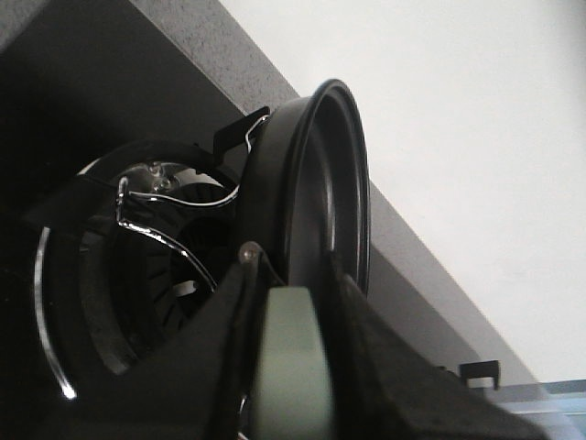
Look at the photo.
1. Report the depth value at the spot at pixel (553, 253). (in cm)
65.1
2. So how far away from us is the spot at pixel (486, 147) in this picture? (in cm)
50.9
3. how much deeper in the frame is the spot at pixel (57, 24) than the spot at pixel (62, 333)
(in cm)
6.7
4. How far does the spot at pixel (32, 218) lie from the point of view of this shot? (in cm)
19.5
5. Let me know how far beyond the spot at pixel (338, 417) the spot at pixel (465, 132) sits along the viewing direction. (in cm)
41.9
6. How far from the spot at pixel (338, 417) is the spot at pixel (553, 253)? (in cm)
68.1
